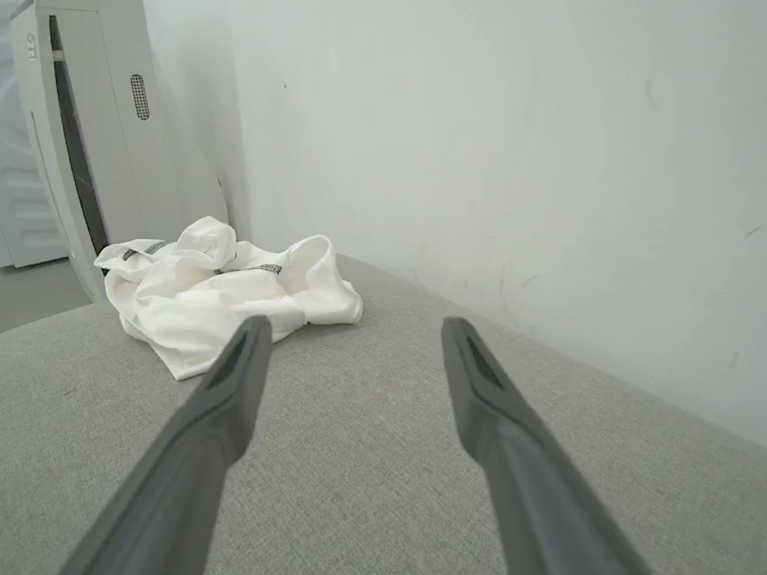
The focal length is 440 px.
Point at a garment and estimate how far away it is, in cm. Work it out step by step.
Pixel: (219, 294)
Endpoints: (120, 320), (334, 251)
Size in the image = sqrt((334 - 120)^2 + (320 - 251)^2) = 225 px
Physical size: about 19.8 cm
Depth = focal length * physical size / size in the image = 440 * 19.8 / 225 = 38.7 cm
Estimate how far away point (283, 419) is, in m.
0.300
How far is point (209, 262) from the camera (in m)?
0.428
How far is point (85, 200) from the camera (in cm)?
90.8
